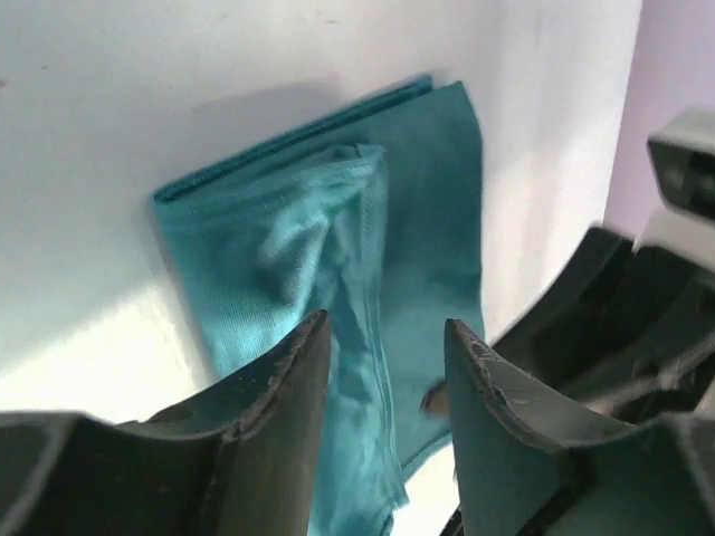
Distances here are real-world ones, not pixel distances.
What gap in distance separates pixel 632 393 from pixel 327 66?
0.537ft

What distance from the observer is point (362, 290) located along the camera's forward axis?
212 mm

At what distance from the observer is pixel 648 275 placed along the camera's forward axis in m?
0.205

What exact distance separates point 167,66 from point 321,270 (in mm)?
91

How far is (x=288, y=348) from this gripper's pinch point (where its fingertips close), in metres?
0.044

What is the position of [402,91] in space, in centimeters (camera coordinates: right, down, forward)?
(1.9, -7.4, 19.9)

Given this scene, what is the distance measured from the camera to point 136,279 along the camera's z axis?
5.37 inches

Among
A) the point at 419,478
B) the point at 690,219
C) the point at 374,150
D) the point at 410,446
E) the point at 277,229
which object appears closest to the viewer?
the point at 277,229

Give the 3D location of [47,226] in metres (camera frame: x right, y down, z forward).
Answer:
(-0.072, -0.010, 0.116)

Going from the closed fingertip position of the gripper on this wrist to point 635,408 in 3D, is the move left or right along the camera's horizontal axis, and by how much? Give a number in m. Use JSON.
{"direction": "right", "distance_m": 0.104}

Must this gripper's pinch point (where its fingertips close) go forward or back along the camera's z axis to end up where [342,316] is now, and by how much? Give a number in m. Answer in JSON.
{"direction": "forward", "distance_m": 0.060}

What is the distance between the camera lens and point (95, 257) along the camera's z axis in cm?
12.7

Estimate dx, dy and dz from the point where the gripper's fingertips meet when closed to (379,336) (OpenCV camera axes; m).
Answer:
(0.002, 0.015, 0.087)

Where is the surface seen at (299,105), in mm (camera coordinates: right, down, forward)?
(-19, -54, 161)

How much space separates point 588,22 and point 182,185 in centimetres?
33.4

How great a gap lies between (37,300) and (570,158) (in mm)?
390

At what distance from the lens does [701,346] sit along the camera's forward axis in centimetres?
16.6

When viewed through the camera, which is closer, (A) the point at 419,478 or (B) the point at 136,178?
(B) the point at 136,178

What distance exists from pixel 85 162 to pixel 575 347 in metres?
0.205

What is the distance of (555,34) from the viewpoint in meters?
0.300

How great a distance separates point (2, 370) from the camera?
118 mm

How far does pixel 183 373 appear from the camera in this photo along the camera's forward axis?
0.518 ft

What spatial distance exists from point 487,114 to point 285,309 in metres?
0.169

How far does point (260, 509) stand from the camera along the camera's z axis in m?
0.073

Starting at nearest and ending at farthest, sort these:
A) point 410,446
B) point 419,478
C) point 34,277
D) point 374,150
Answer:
point 34,277, point 374,150, point 410,446, point 419,478

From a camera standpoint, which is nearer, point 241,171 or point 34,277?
point 34,277

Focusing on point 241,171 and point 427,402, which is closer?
point 241,171
